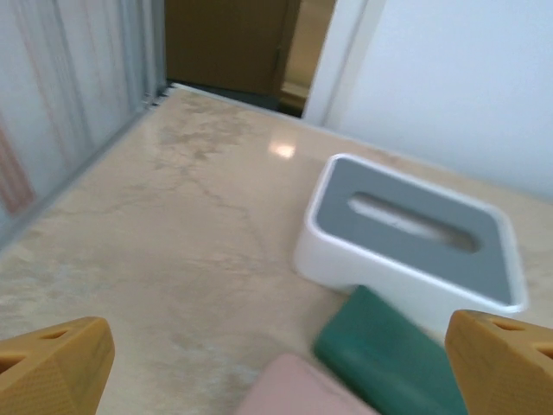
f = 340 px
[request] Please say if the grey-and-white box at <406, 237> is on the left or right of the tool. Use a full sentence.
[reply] To grasp the grey-and-white box at <406, 237>, the jaws have to slide right.
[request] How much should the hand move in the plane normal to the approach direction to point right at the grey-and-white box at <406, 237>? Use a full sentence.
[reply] To center the grey-and-white box at <406, 237> on the tool axis, the gripper moves 0.110 m right and 0.076 m down.
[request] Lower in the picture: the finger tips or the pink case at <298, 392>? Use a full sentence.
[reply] The pink case at <298, 392> is lower in the picture.
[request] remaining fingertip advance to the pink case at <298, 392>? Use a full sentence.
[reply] The remaining forward travel before the fingers are even with the pink case at <298, 392> is 0.068 m.
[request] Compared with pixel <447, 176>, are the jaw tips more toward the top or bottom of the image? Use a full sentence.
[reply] The jaw tips are closer to the bottom edge than pixel <447, 176>.
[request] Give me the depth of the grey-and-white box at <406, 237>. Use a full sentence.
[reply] The z-distance from the camera to the grey-and-white box at <406, 237> is 0.282 m.
